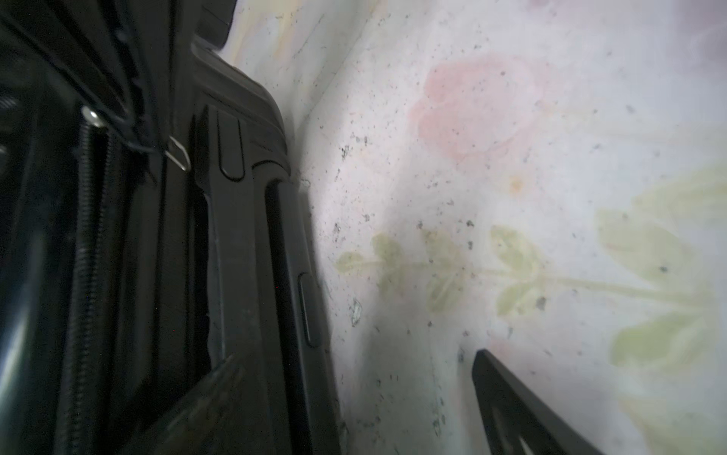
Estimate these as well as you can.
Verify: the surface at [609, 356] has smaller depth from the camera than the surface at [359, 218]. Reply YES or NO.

YES.

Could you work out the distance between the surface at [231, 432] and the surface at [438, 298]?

About 0.101 meters.

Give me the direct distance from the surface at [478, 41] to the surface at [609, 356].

About 0.147 meters.

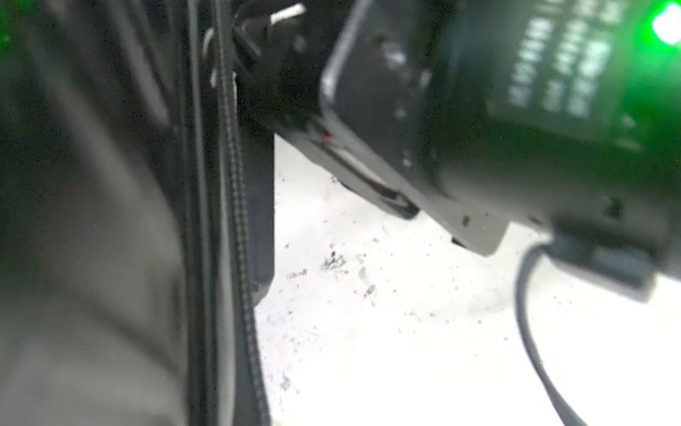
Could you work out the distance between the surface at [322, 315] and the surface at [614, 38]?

About 0.156 meters.

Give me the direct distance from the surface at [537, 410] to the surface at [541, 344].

About 0.025 meters.

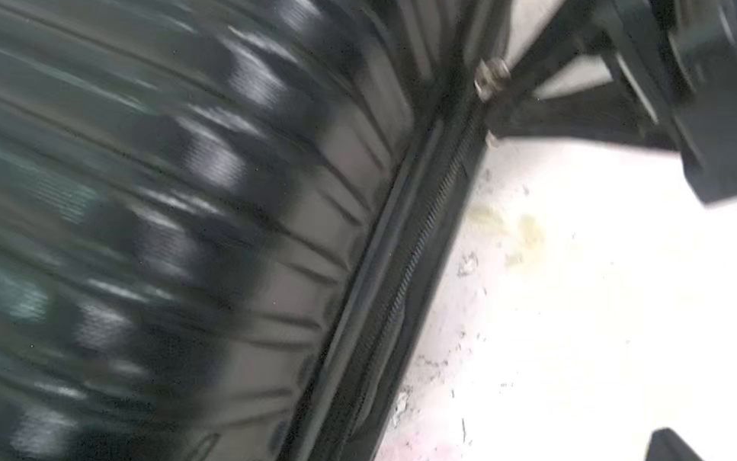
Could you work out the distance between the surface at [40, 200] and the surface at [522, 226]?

About 0.256 meters.

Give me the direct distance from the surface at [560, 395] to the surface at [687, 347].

About 0.077 meters.

